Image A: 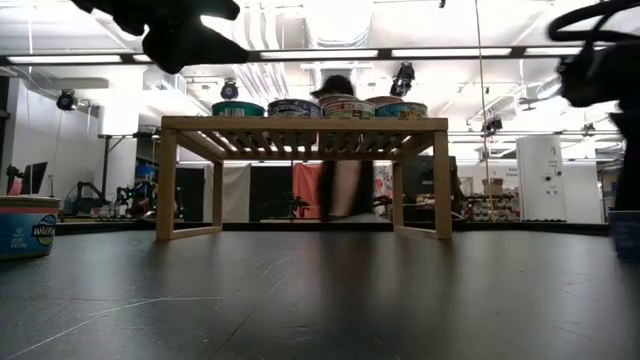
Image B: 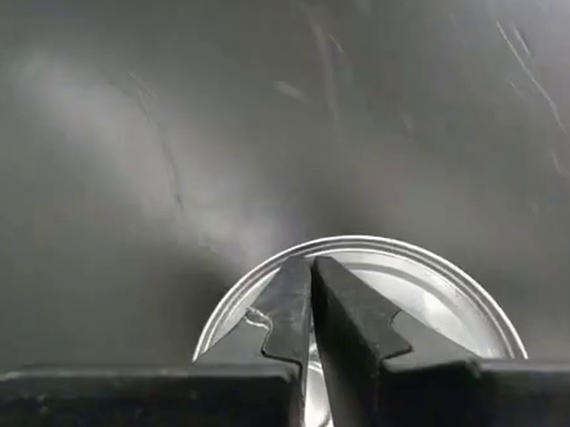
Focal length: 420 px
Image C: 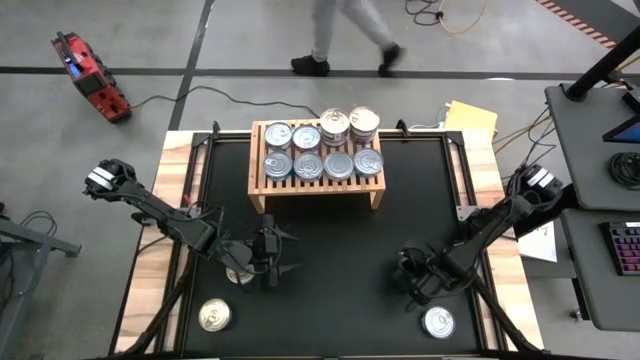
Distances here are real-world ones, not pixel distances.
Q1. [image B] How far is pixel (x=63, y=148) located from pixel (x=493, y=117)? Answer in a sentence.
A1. A straight line from pixel (x=63, y=148) to pixel (x=493, y=117) would be 14.7 cm long.

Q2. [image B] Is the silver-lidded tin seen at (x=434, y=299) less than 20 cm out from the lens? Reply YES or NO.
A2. YES

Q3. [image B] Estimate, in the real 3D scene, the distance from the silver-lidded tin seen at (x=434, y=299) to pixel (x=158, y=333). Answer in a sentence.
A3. A straight line from the silver-lidded tin seen at (x=434, y=299) to pixel (x=158, y=333) would be 9.1 cm long.

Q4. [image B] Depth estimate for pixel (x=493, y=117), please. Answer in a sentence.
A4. The distance between the lens and pixel (x=493, y=117) is 13.5 cm.

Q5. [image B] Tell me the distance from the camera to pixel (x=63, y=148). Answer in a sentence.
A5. The camera's distance to pixel (x=63, y=148) comes out to 14.9 cm.

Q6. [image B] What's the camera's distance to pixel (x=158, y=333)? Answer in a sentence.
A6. Relative to the camera, pixel (x=158, y=333) sits at a depth of 14.3 cm.

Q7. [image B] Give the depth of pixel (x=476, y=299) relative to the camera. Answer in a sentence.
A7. The distance between the lens and pixel (x=476, y=299) is 13.0 cm.

